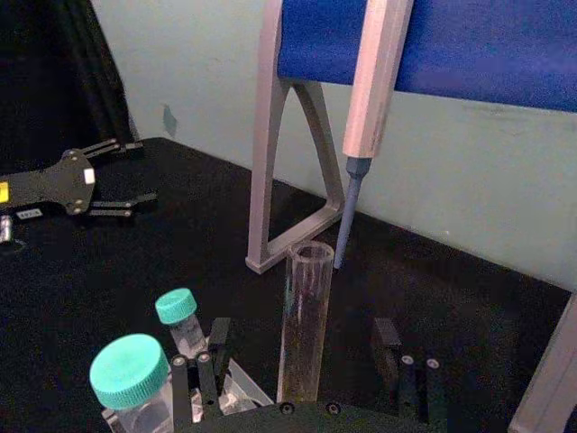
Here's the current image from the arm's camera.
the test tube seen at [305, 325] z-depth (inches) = 6
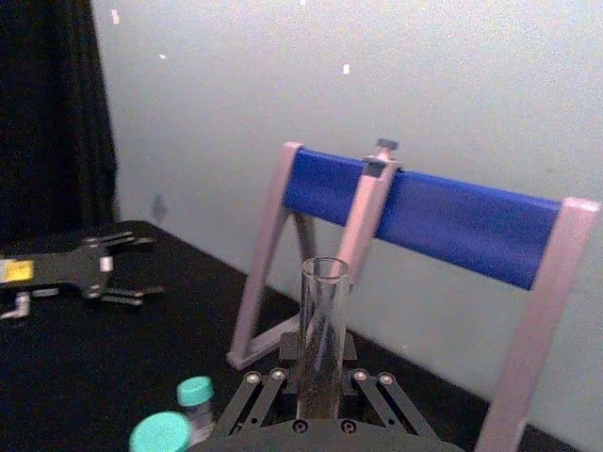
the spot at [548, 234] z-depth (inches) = 10
